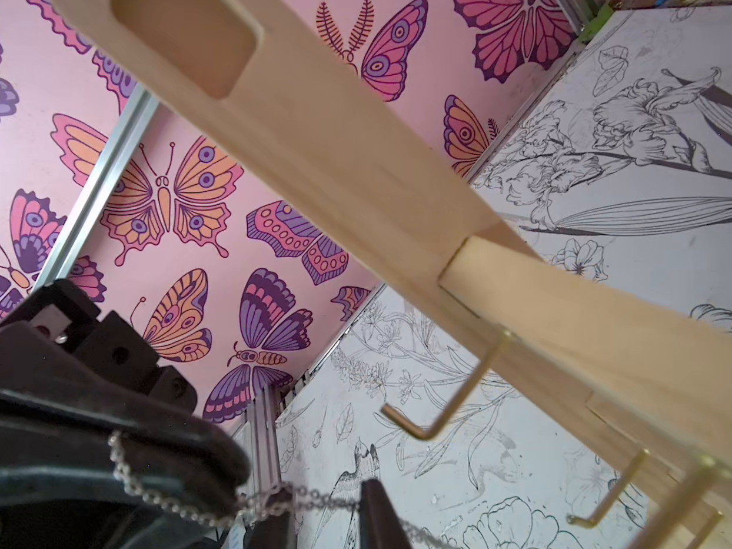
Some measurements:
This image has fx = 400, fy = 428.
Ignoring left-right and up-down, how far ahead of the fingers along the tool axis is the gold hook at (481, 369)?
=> 0.3in
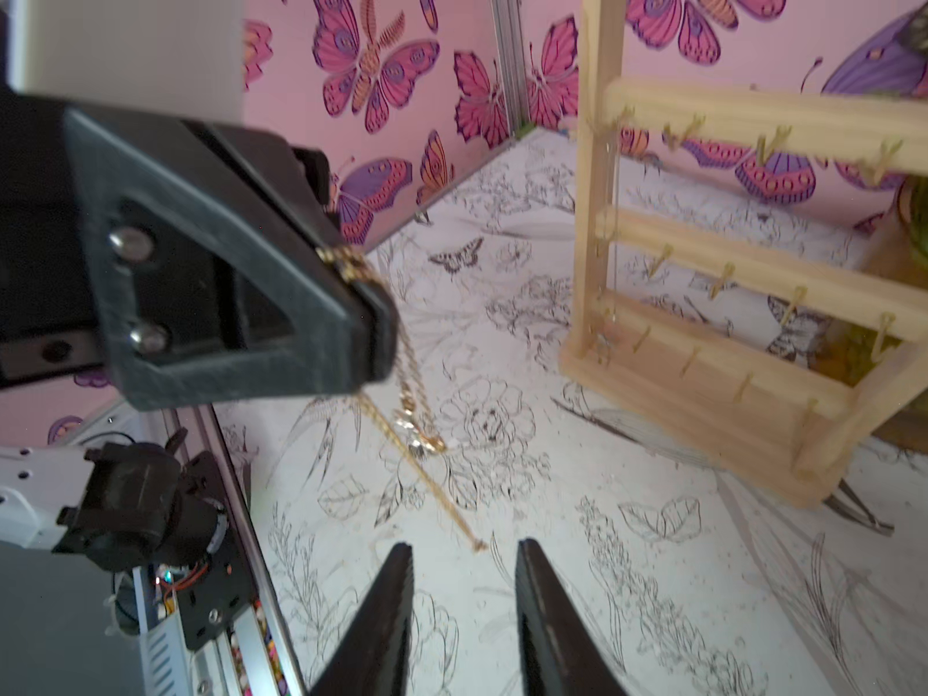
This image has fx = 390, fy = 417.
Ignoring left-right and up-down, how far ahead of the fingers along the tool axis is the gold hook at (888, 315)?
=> 5.4in
